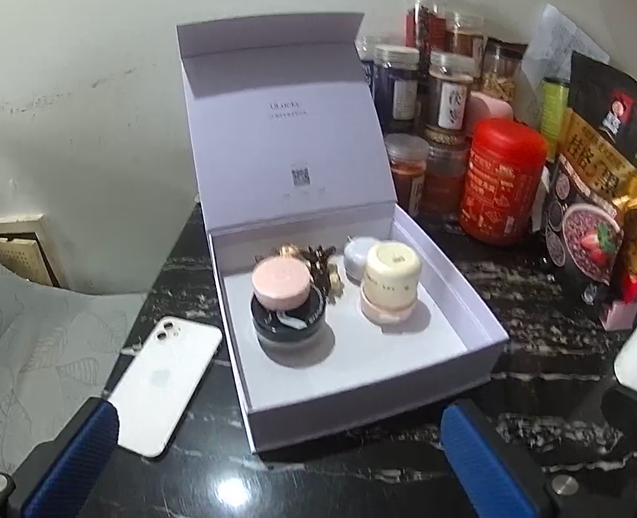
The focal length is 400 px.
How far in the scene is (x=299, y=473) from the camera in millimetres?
264

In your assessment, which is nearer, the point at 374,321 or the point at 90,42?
the point at 374,321

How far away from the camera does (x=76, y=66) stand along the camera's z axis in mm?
545

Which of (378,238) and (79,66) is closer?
(378,238)

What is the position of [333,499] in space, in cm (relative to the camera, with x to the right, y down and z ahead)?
(1.4, 17.3, 24.7)

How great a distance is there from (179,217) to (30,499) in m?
0.724

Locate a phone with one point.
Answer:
(167, 375)

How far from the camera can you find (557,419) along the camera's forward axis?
0.294m

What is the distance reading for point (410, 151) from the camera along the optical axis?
0.454m

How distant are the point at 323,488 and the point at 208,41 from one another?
0.467 meters

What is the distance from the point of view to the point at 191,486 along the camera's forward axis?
0.249 meters

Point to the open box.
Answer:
[462, 314]

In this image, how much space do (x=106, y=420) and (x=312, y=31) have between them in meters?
0.471

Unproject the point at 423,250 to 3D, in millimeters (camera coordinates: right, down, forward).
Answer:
(115, -11, 420)

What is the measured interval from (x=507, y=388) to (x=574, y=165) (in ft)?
0.964

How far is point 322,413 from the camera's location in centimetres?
26.8

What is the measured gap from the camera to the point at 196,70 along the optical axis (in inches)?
16.28

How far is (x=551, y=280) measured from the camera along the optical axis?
17.69 inches

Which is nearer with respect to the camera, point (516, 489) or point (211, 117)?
point (516, 489)
